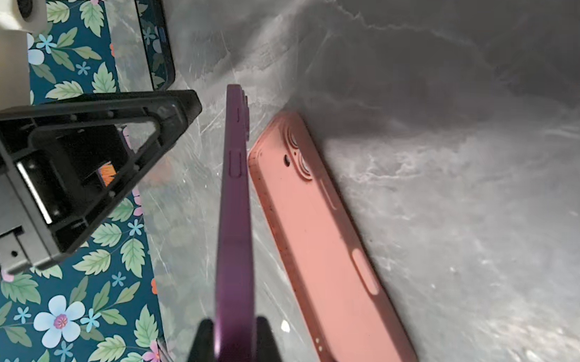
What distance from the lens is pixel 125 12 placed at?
52.5 cm

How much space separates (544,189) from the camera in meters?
0.133

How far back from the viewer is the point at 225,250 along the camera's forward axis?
7.8 centimetres

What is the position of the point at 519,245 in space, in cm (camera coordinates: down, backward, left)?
(2.0, -14.4, -7.8)

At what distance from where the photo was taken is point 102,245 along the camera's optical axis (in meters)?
0.713

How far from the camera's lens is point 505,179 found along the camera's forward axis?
14.1 cm

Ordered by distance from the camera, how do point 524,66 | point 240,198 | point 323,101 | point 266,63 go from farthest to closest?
point 266,63, point 323,101, point 524,66, point 240,198

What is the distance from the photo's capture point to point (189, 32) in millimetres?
333

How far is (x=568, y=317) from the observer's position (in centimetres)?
13.8

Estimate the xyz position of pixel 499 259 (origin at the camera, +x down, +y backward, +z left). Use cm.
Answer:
(2.6, -15.0, -7.5)

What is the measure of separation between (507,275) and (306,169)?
112 millimetres

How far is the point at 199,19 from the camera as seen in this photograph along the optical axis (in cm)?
30.7

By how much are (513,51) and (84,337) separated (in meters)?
0.825

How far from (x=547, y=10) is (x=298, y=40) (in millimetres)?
120

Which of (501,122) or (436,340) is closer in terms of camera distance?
(501,122)

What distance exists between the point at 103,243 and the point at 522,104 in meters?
0.765

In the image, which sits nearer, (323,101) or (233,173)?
(233,173)

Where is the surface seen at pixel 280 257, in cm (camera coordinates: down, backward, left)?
(4.9, -26.3, 0.9)

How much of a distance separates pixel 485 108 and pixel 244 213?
10.0 cm

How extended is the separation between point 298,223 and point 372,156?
82mm

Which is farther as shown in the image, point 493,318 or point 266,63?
point 266,63

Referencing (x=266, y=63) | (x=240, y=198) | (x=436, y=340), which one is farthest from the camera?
(x=266, y=63)

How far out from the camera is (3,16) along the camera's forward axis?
0.151 m
